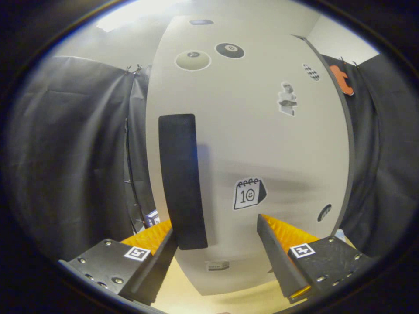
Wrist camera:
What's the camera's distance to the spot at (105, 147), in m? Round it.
0.71m
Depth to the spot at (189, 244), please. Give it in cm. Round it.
11cm
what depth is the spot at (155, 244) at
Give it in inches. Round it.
3in
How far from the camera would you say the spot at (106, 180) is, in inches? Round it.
28in
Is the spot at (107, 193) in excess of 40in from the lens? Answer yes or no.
no
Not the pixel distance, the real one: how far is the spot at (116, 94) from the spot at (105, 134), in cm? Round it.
33cm
